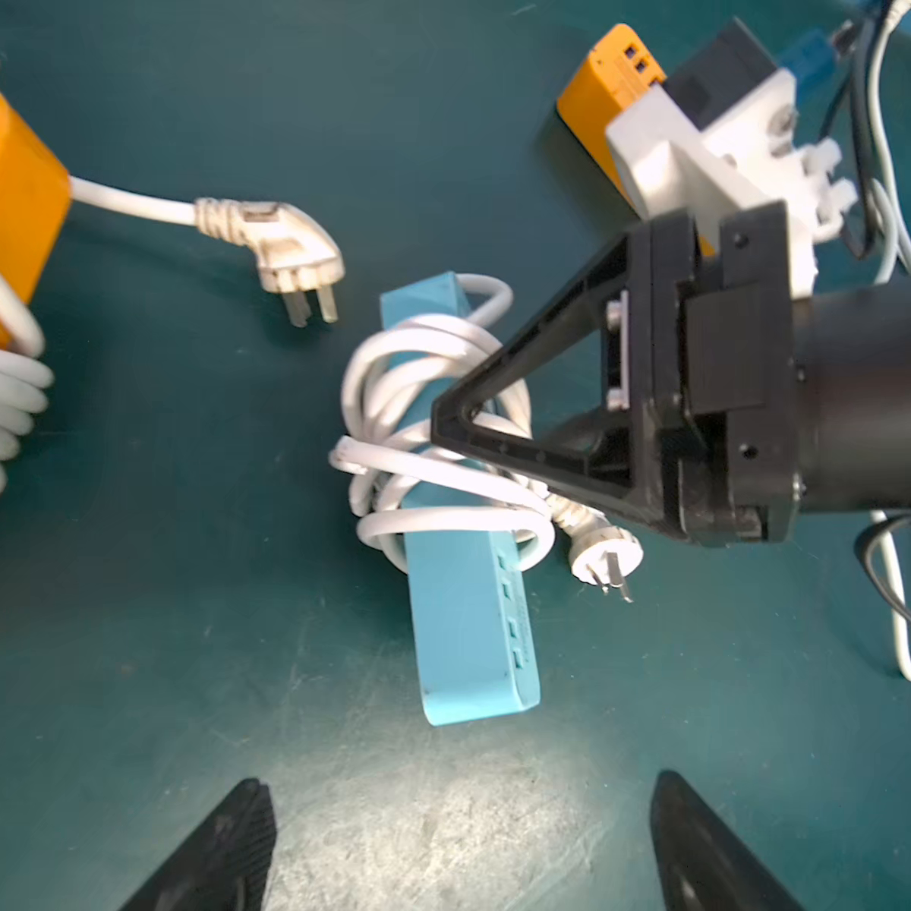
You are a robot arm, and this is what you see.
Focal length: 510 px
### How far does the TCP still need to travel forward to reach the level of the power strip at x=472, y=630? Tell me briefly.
About 2.2 inches, forward only.

